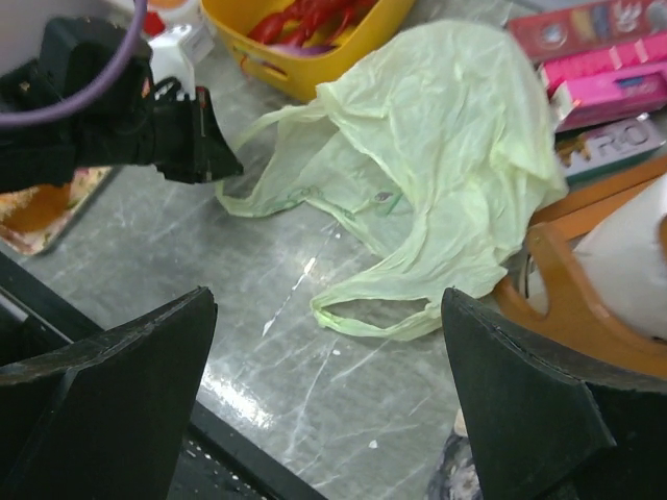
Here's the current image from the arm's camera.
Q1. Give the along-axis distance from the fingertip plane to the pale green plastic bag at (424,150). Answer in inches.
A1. Close to 11.2 inches.

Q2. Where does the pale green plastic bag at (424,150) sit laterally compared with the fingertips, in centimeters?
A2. For the pale green plastic bag at (424,150): 9.3 centimeters to the right.

